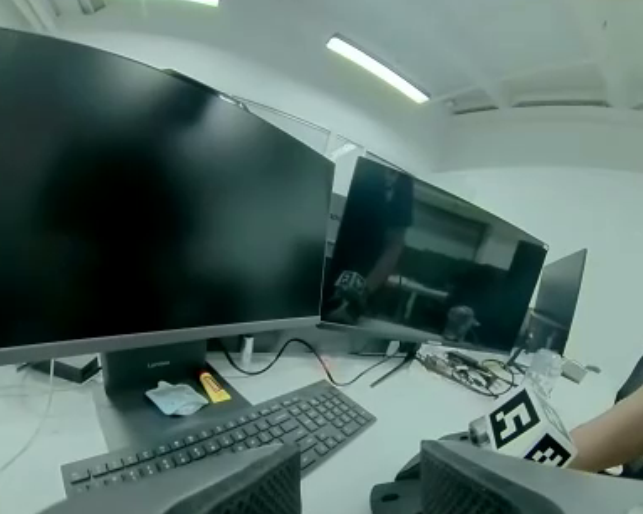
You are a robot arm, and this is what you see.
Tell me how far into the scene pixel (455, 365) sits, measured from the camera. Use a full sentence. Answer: Relative to the camera, pixel (455, 365) sits at a depth of 0.67 metres.
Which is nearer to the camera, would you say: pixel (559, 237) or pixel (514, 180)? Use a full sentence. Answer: Comparing how far pixel (559, 237) and pixel (514, 180) are from the camera, the nearer is pixel (559, 237).
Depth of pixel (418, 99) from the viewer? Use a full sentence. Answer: The distance from the camera to pixel (418, 99) comes out to 2.59 metres.
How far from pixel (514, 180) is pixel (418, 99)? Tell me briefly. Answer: Straight-line distance, pixel (418, 99) to pixel (514, 180): 1.45 metres.
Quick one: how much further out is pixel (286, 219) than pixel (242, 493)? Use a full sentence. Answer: From the camera, pixel (286, 219) is more distant than pixel (242, 493) by 0.37 metres.
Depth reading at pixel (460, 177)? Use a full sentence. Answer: Seen from the camera, pixel (460, 177) lies at a depth of 3.23 metres.
